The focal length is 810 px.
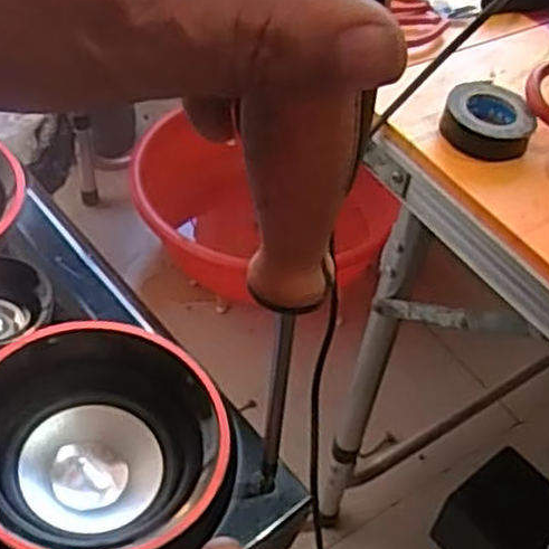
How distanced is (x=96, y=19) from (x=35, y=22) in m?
0.012

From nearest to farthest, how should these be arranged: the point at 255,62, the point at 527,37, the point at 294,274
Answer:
the point at 255,62
the point at 294,274
the point at 527,37

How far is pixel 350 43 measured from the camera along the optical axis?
6.48 inches

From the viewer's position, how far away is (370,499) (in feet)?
2.928

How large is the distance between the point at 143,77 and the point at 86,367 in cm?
19.0

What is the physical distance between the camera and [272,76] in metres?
0.169

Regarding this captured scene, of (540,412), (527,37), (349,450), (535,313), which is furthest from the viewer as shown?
(540,412)

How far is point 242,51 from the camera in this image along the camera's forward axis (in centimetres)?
16.4

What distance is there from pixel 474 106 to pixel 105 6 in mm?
354

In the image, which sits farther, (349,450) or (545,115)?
(349,450)

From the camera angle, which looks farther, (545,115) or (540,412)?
(540,412)

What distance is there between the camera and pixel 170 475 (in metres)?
0.327

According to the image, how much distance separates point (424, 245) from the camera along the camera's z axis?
553 mm

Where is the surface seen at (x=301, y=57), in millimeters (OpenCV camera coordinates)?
(6, -45, 165)

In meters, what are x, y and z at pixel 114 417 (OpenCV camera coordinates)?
(-0.066, 0.059, 0.341)

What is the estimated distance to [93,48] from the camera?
16.4 centimetres

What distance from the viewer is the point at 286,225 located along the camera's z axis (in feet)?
0.712

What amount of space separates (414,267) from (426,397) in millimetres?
436

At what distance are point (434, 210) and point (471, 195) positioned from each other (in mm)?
36

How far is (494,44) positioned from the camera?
0.541 metres

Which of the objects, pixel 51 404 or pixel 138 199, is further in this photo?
pixel 138 199

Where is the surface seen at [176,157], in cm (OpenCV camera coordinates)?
(-14.2, -17.0, 117.1)

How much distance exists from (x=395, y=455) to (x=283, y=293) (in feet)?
2.267
